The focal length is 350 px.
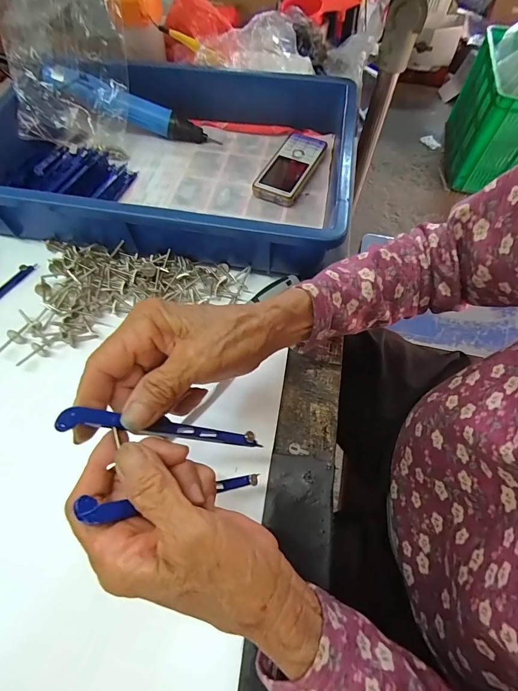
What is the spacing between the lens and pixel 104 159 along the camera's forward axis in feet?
1.50

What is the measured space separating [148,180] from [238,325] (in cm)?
36.6

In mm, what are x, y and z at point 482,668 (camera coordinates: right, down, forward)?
(130, 188, 204)

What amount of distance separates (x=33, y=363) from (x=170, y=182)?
11.14 inches

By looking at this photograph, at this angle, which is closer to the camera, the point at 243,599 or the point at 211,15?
the point at 243,599

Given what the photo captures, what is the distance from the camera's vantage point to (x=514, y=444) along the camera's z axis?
0.672 feet

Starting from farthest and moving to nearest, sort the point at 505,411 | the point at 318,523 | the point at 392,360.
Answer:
the point at 392,360, the point at 318,523, the point at 505,411

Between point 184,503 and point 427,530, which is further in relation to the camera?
point 427,530

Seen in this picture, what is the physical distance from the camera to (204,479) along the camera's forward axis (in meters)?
0.20

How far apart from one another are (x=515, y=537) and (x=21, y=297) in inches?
18.46

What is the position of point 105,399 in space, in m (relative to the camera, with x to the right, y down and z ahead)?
(-0.085, 0.030, 0.194)

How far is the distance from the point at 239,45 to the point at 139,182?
0.25 meters

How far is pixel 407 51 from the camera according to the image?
606 mm

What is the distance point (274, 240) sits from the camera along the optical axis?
32.7 cm

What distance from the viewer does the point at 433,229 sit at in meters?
0.30

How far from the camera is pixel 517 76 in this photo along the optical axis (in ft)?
4.86

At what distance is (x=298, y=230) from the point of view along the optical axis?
1.052 feet

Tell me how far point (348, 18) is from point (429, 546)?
86.0 cm

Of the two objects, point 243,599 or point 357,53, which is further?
point 357,53

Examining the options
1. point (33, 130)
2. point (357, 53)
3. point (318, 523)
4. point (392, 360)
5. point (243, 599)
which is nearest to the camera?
point (243, 599)

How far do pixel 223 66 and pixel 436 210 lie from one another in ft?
4.31

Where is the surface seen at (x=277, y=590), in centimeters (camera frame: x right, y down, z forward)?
(0.8, 11.2, 15.9)

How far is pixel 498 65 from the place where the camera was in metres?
1.46
